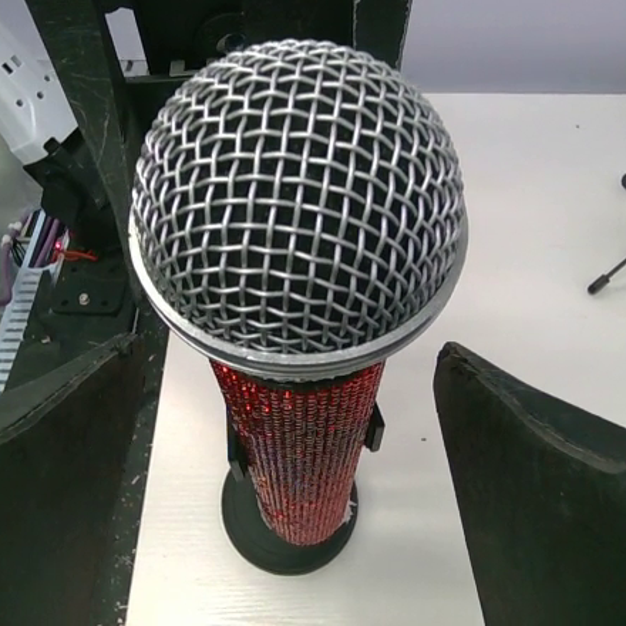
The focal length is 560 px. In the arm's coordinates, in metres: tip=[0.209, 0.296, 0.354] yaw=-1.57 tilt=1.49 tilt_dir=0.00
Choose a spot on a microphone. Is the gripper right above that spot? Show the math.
Microphone: pixel (315, 224)
Spot straight below the gripper: (285, 557)
Error right in the image ≈ 0.004 m
Error up in the image ≈ -0.023 m, ignoring height (the point only appears above the landing spot because of the viewpoint)
Image right, in the arm's axes = (cos(yaw), sin(yaw)) = (cos(-1.57), sin(-1.57)) = (0.001, -1.000)
Image up, in the arm's axes = (-sin(yaw), cos(yaw)) = (1.000, 0.001)
Move = error right × image right + error up × image up = 0.004 × (0.001, -1.000) + (-0.023) × (1.000, 0.001) = (-0.023, -0.004) m
Target = tip + move = (0.209, 0.296) + (-0.023, -0.004) = (0.186, 0.292) m
Length of the move = √((-0.023)² + (-0.004)²) = 0.023 m
Lined up (within 0.02 m)? 0.023 ≥ 0.02, so no
